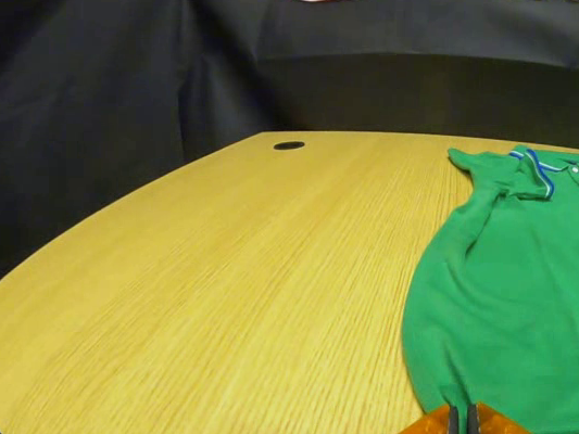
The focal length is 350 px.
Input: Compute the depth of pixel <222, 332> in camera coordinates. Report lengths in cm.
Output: Maybe 19.0 centimeters.
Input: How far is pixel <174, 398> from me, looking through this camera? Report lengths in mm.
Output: It's 152 millimeters away.
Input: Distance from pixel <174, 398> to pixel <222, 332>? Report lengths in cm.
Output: approx 5.3 centimeters
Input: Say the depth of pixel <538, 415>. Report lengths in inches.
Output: Depth: 3.5 inches.
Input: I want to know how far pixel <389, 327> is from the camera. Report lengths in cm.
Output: 16.6 centimeters or so.
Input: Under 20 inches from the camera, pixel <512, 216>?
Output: yes
